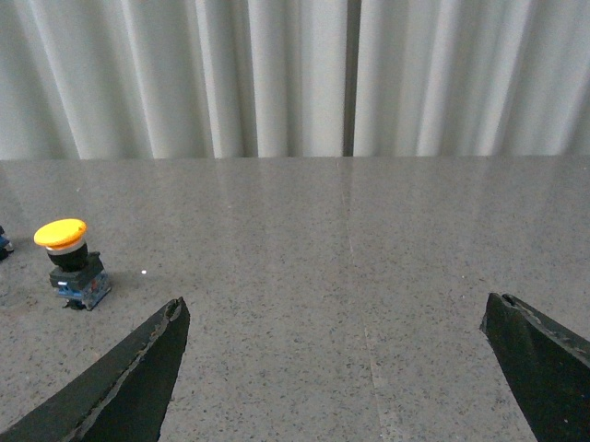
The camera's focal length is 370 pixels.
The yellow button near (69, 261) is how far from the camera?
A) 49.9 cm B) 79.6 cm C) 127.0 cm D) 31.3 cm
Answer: D
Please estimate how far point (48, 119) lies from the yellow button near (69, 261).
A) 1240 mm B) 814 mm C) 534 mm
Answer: C
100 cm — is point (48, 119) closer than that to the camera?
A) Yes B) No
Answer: A
